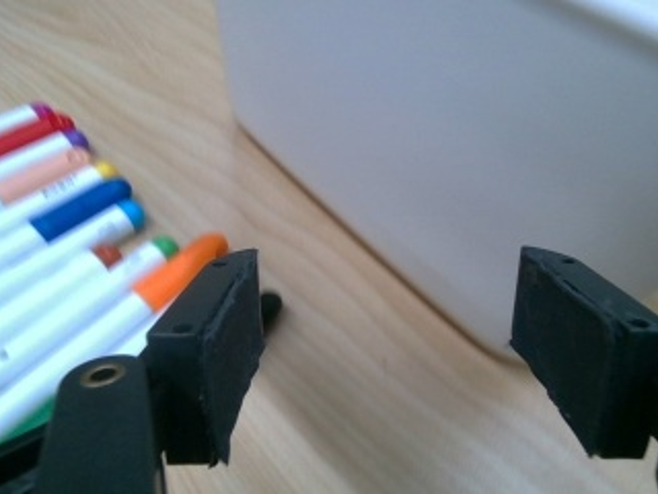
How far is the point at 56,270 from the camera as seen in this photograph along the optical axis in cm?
19.8

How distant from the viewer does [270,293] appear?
0.684 feet

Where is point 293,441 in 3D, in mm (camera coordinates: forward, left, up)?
(174, 14, -76)

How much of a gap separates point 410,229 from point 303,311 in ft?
0.205

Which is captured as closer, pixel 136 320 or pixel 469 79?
pixel 469 79

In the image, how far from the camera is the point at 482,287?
7.09 inches

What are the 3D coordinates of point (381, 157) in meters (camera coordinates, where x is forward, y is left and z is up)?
(0.183, -0.022, 0.037)

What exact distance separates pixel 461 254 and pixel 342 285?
0.065 m

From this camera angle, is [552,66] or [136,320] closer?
[552,66]

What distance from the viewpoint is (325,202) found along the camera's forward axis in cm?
24.0

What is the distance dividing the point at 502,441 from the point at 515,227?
0.093 meters

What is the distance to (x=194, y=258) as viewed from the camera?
0.204 m

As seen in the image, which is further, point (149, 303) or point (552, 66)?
point (149, 303)

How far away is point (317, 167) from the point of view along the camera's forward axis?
0.227 meters

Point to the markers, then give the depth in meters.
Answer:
[29, 237], 0.205 meters

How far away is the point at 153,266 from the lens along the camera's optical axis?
203mm

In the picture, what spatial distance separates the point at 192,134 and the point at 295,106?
95mm

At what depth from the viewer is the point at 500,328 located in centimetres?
18.6
